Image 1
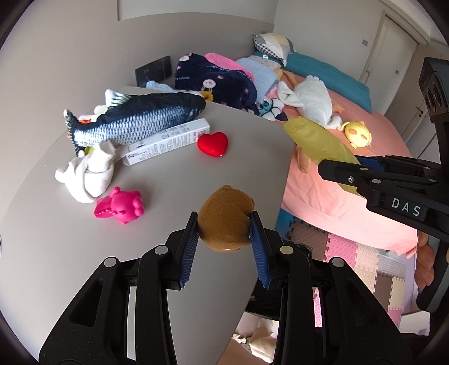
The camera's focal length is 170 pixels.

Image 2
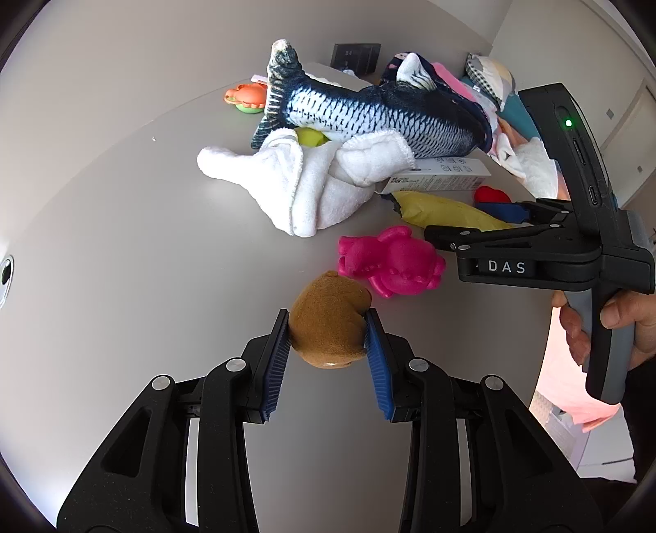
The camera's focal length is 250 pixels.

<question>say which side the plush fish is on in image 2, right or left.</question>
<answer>right</answer>
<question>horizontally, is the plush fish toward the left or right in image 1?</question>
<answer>left</answer>
